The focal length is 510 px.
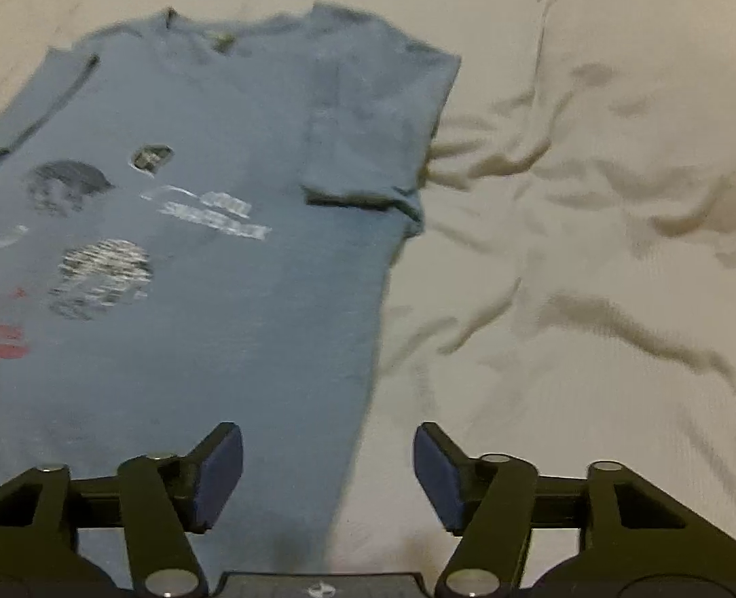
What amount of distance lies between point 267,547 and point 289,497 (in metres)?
0.029

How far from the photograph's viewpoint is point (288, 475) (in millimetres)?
246

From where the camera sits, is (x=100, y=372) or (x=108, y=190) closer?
(x=100, y=372)

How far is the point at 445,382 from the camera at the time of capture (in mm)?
272

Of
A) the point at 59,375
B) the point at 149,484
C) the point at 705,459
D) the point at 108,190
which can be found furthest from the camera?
the point at 108,190

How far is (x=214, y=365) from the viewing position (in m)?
0.278

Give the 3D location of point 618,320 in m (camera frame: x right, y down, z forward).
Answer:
(0.149, 0.011, 0.275)

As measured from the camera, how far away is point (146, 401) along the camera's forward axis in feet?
0.881

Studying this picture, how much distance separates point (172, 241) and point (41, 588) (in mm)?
303

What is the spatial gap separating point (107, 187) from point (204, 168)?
0.084 metres

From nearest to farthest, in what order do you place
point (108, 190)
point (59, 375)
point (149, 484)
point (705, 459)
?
point (149, 484)
point (705, 459)
point (59, 375)
point (108, 190)

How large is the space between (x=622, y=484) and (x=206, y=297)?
0.873 ft

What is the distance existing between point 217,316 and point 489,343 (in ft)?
0.527

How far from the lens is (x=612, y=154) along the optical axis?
1.059ft

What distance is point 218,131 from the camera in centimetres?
38.1

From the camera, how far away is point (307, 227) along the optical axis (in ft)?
1.068

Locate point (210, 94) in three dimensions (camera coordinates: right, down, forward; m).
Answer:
(-0.136, -0.183, 0.405)

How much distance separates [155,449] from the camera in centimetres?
25.6

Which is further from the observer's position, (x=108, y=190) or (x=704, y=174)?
(x=108, y=190)

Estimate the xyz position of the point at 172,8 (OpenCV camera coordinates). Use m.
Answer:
(-0.211, -0.330, 0.468)

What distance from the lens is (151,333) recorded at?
28.9cm

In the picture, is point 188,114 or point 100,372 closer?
point 100,372

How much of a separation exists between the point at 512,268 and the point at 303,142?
0.179m
